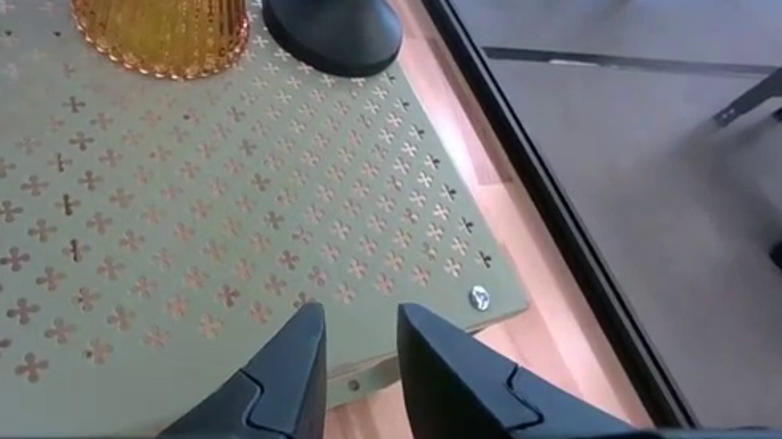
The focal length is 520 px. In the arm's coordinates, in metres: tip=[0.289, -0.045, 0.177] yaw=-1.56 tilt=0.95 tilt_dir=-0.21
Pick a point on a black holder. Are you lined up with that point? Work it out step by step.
Black holder: at (333, 24)
Spot straight below the gripper: (304, 403)
Error right in the image: about 0.005 m
Error up in the image: about 0.159 m
Image right, in the arm's axes = (cos(yaw), sin(yaw)) = (cos(-1.56), sin(-1.56)) = (0.011, -1.000)
Image up, in the arm's axes = (-sin(yaw), cos(yaw)) = (1.000, 0.011)
Move = error right * image right + error up * image up = 0.005 * (0.011, -1.000) + 0.159 * (1.000, 0.011) = (0.159, -0.003) m
New position = tip + move = (0.289, -0.045) + (0.159, -0.003) = (0.448, -0.048) m
Distance to move = sqrt(0.159^2 + (-0.003)^2) = 0.159 m
Lined up (within 0.02 m)? 0.159 >= 0.02, so no
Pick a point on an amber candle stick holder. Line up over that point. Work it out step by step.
Amber candle stick holder: at (160, 8)
Spot straight below the gripper: (304, 403)
Error right in the image: about -0.064 m
Error up in the image: about 0.127 m
Image right, in the arm's axes = (cos(yaw), sin(yaw)) = (cos(-1.56), sin(-1.56)) = (0.011, -1.000)
Image up, in the arm's axes = (-sin(yaw), cos(yaw)) = (1.000, 0.011)
Move = error right * image right + error up * image up = -0.064 * (0.011, -1.000) + 0.127 * (1.000, 0.011) = (0.126, 0.065) m
New position = tip + move = (0.289, -0.045) + (0.126, 0.065) = (0.415, 0.020) m
Distance to move = sqrt(0.126^2 + 0.065^2) = 0.142 m
Lined up already (within 0.02 m)? 0.142 >= 0.02, so no
